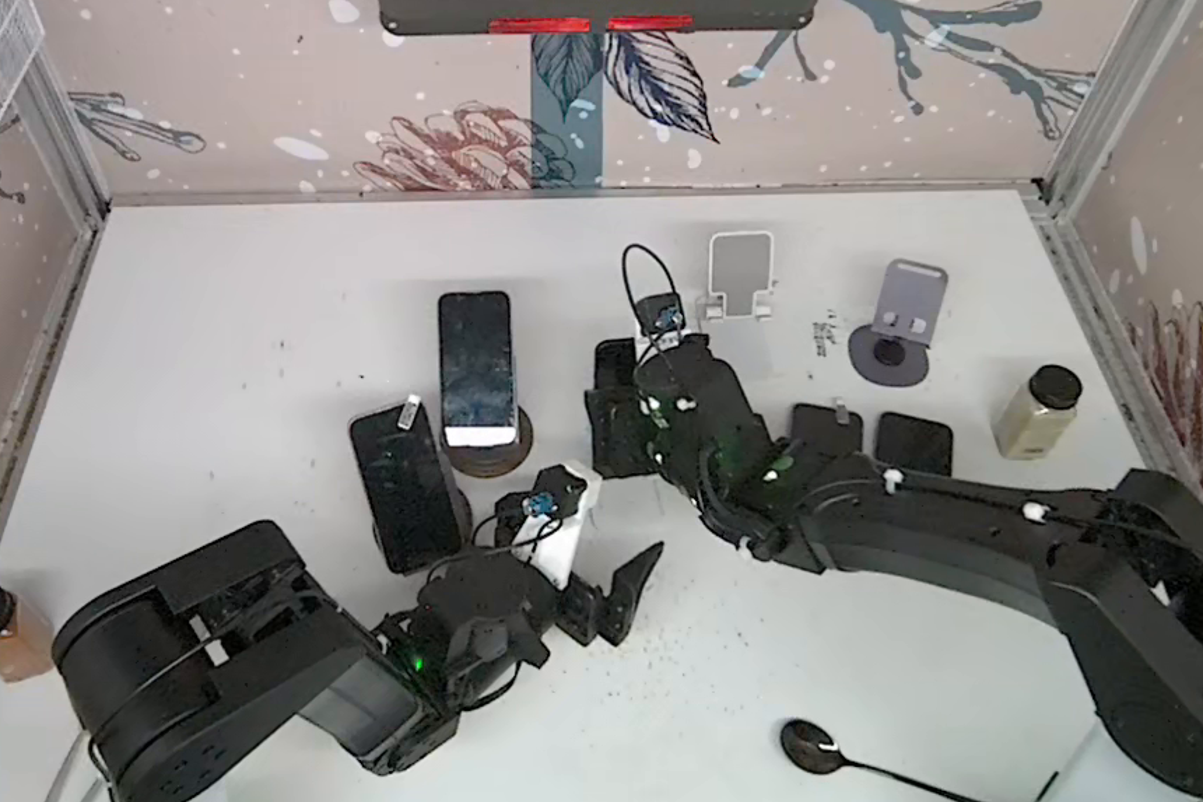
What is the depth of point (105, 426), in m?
1.05
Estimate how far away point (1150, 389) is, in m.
1.10
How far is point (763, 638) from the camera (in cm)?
89.1
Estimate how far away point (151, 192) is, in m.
1.26
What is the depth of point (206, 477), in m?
1.00
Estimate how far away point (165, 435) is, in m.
1.03
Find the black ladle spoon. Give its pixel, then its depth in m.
(810, 748), 0.812 m
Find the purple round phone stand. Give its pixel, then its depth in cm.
(909, 301), 102.5 cm
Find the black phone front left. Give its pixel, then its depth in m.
(410, 497), 0.897 m
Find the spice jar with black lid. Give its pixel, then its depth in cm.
(1037, 416), 94.5 cm
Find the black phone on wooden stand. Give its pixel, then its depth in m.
(476, 329), 0.962 m
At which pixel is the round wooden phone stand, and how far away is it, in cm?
(498, 458), 98.1 cm
